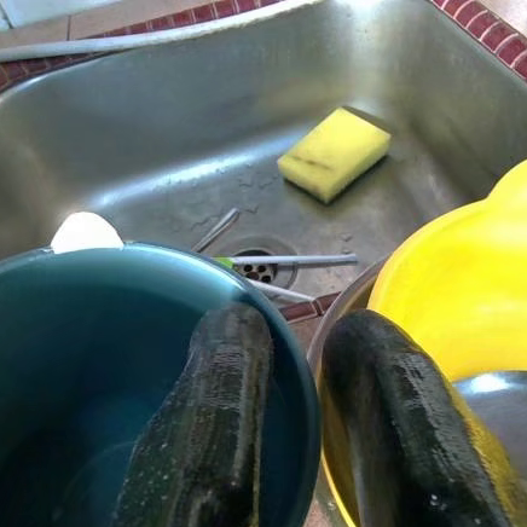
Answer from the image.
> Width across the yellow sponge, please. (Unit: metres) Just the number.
0.097
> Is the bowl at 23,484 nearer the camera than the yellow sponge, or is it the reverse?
bowl
